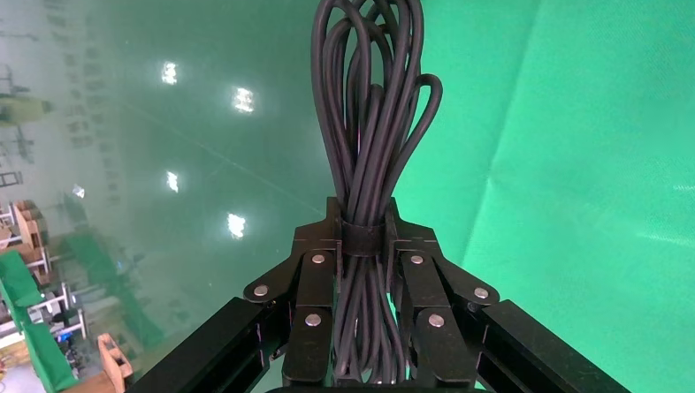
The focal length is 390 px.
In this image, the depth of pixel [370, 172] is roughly 5.7 inches.
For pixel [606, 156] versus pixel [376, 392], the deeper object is pixel [606, 156].
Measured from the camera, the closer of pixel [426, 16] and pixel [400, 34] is pixel [400, 34].
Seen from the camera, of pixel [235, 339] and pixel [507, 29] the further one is pixel [507, 29].
